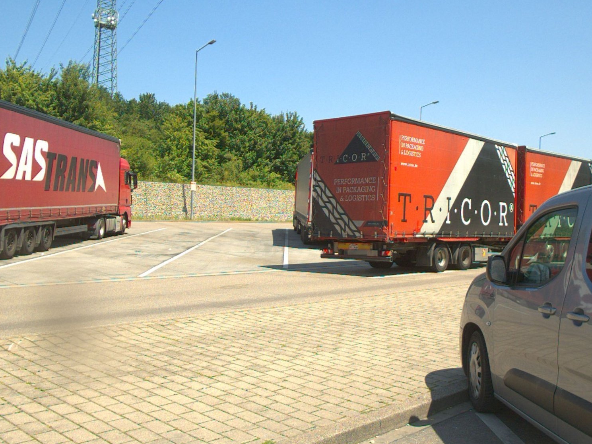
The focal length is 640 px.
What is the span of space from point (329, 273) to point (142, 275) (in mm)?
4952

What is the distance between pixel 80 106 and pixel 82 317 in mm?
39006

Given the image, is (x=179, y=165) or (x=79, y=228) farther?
(x=179, y=165)

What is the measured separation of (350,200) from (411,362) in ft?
34.4

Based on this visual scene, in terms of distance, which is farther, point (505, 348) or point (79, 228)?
point (79, 228)

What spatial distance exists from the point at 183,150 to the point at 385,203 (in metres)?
36.9

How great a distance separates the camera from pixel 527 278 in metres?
4.63

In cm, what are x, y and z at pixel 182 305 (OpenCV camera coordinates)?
(-184, 129, 1046)

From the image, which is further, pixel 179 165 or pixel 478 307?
pixel 179 165

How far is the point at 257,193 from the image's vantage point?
53.7m

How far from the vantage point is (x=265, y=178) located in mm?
58129

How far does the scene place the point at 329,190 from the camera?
17244 millimetres

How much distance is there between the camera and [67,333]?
707cm

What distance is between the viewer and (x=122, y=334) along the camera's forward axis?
23.7 feet

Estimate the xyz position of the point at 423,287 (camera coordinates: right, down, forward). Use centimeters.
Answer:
(274, 134, 1383)

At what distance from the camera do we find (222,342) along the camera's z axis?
6.97 metres

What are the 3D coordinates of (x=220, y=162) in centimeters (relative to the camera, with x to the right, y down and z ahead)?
(-664, -496, 5617)

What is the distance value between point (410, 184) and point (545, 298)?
13.1 metres

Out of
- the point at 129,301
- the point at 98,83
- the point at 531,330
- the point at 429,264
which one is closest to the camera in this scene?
the point at 531,330

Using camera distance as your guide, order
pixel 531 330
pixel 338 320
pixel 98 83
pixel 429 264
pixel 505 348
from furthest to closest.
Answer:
pixel 98 83 → pixel 429 264 → pixel 338 320 → pixel 505 348 → pixel 531 330

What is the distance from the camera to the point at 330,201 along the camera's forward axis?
17.2 meters

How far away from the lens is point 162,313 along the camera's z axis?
9.52 metres

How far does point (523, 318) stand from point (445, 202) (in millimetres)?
14362
